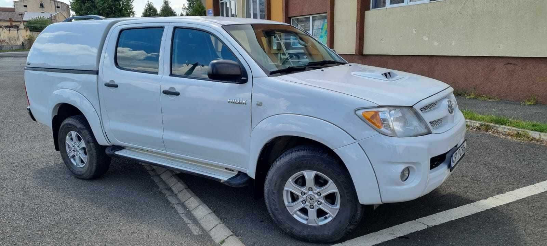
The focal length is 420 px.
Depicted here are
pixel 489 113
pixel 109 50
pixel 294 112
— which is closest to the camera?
pixel 294 112

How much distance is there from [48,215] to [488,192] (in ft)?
14.7

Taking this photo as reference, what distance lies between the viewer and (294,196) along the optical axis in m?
3.57

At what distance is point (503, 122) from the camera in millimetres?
7012

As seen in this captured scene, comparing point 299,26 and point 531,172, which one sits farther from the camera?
point 299,26

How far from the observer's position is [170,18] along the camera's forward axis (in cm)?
451

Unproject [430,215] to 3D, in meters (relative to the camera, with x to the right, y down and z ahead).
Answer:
(1.44, 0.85, 3.91)

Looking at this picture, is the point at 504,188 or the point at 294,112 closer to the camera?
the point at 294,112

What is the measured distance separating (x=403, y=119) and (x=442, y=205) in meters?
1.44

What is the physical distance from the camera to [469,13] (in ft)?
32.9

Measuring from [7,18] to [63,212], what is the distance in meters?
82.8

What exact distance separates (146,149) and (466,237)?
3215 mm

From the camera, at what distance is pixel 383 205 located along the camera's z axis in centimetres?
418

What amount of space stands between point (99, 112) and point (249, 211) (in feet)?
6.95

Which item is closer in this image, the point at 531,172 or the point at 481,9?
the point at 531,172

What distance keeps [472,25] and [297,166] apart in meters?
8.45

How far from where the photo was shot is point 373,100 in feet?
10.3

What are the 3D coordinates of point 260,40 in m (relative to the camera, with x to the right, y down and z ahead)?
(-0.13, -0.81, 4.18)

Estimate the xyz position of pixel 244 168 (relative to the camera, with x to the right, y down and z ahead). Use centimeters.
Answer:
(-26, 41, 381)

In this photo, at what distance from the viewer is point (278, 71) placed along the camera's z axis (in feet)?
12.4

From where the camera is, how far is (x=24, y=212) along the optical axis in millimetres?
4301

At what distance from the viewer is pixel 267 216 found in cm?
409

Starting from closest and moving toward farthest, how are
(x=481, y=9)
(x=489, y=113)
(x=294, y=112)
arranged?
(x=294, y=112) < (x=489, y=113) < (x=481, y=9)
